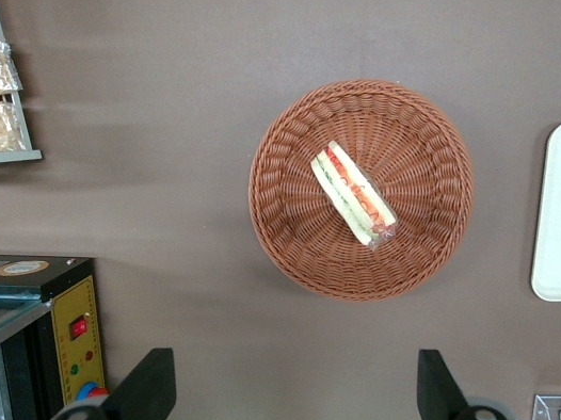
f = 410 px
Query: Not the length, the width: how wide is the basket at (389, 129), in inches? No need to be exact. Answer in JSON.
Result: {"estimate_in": 11}
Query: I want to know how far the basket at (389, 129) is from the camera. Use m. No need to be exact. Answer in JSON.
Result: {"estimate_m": 0.56}
